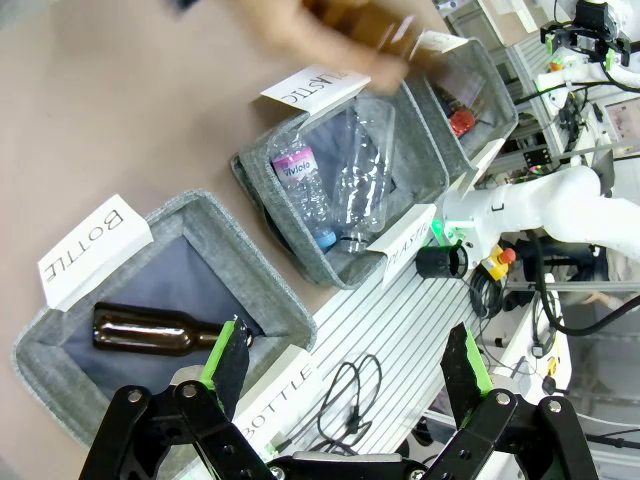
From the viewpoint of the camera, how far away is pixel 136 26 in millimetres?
411

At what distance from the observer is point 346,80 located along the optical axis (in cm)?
45.2

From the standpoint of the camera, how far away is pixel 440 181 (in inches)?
23.25

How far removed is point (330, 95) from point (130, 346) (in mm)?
403

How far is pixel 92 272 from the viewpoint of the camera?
0.972ft

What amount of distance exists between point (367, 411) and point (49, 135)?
766mm

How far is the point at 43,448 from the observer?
0.31 metres

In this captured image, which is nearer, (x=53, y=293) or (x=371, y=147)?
(x=53, y=293)

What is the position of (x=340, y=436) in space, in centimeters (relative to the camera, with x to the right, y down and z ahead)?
(2.8, 37.4, 69.7)

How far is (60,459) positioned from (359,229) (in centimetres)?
55.9

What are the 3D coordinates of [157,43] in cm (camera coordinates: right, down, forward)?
(-25.3, -32.1, 43.1)

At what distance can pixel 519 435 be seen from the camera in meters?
0.09

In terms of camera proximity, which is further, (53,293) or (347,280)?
(347,280)

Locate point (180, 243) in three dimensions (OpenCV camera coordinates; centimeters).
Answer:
(-19.4, -2.0, 45.2)

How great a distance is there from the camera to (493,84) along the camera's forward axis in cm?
73.7

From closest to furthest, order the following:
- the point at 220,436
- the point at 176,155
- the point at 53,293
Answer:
the point at 220,436 → the point at 53,293 → the point at 176,155

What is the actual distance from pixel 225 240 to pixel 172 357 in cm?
17.1

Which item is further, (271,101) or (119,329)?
(271,101)

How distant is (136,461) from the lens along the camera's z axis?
0.243ft

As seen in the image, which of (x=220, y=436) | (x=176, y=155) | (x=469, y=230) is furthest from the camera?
(x=469, y=230)

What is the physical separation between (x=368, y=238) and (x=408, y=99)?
24.0 centimetres

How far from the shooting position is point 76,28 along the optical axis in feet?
1.17

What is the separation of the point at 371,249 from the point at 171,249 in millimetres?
283
